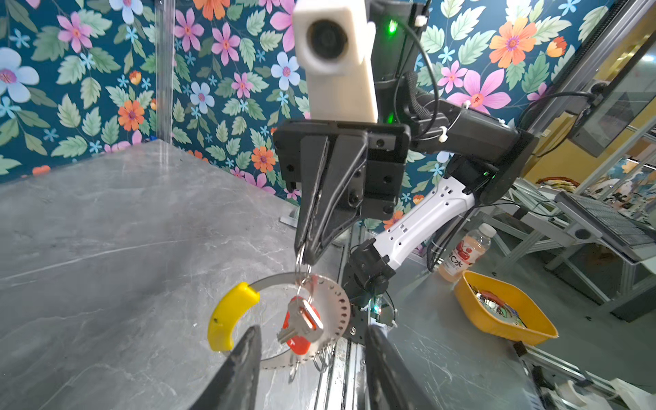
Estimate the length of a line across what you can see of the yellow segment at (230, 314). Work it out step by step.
Actual span ~ 4.8 cm
Opposite edges: (212, 349), (248, 284)
Apparent span = sqrt((248 - 212)**2 + (349 - 284)**2) = 74 px
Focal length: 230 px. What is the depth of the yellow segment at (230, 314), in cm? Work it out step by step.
Depth = focal length * actual span / apparent span = 230 * 4.8 / 74 = 14.9 cm
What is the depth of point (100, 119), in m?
0.613
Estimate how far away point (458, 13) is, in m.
0.510
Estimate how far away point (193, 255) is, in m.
0.489
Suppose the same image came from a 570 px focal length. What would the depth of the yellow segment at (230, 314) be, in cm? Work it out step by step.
Depth = focal length * actual span / apparent span = 570 * 4.8 / 74 = 37.0 cm
